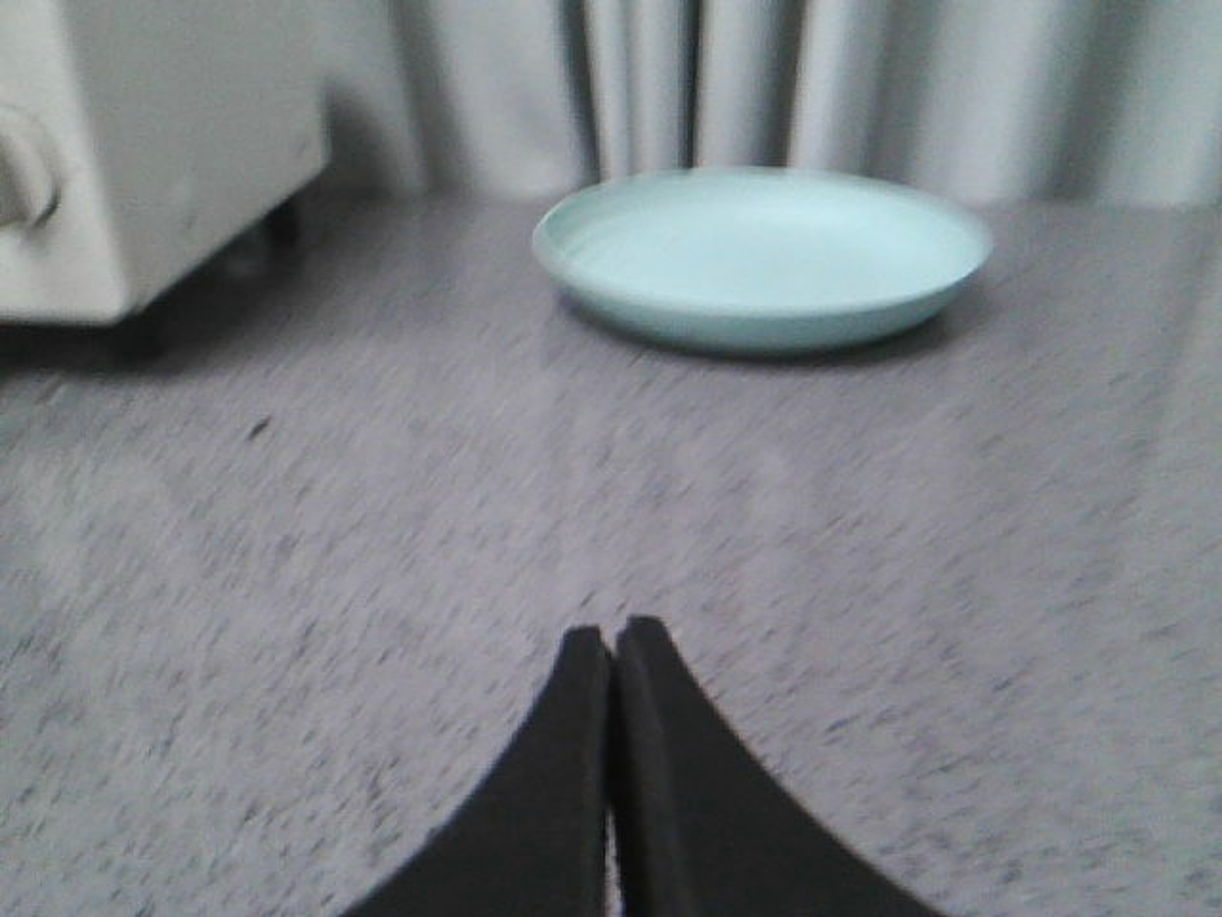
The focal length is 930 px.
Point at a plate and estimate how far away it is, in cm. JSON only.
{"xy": [778, 262], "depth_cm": 48.1}
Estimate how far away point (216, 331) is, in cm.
40.4
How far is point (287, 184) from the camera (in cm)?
45.0
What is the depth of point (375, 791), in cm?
19.3
